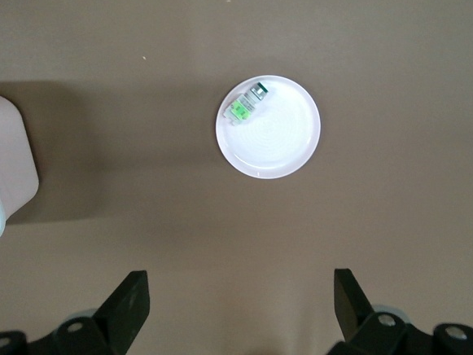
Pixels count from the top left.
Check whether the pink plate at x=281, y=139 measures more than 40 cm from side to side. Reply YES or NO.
NO
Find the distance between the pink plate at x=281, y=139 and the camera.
The pink plate at x=281, y=139 sits about 57.7 cm away.
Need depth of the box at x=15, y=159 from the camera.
It's about 49.6 cm away.
